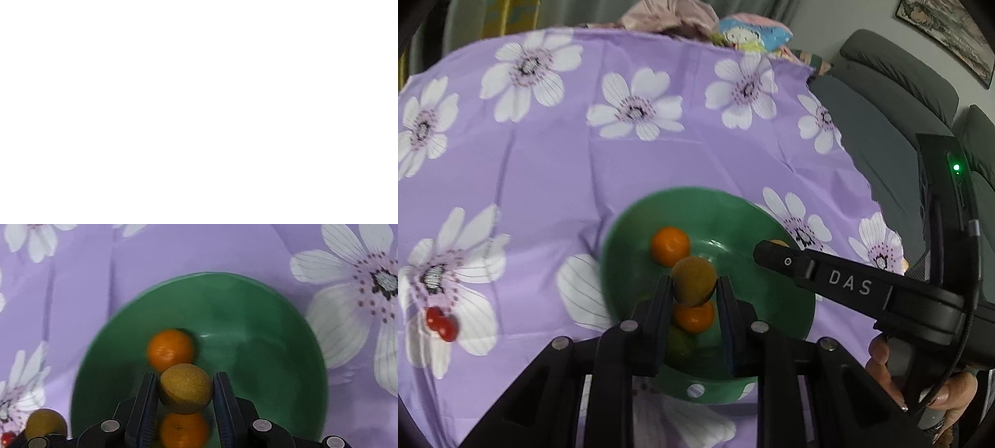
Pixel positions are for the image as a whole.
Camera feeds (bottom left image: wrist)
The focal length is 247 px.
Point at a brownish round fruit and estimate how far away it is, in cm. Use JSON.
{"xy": [185, 389], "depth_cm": 11.1}
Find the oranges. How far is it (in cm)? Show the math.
Location: (170, 349)
Edges: (146, 357), (192, 341)
Apparent span = sqrt((192 - 146)^2 + (357 - 341)^2) = 49 px
True span: about 4.8 cm
Depth = focal length * true span / apparent span = 247 * 4.8 / 49 = 24.2 cm
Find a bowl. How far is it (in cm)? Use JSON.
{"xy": [247, 313], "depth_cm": 20.9}
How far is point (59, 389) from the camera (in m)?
0.276
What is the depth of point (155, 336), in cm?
24.1
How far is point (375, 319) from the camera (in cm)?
19.9
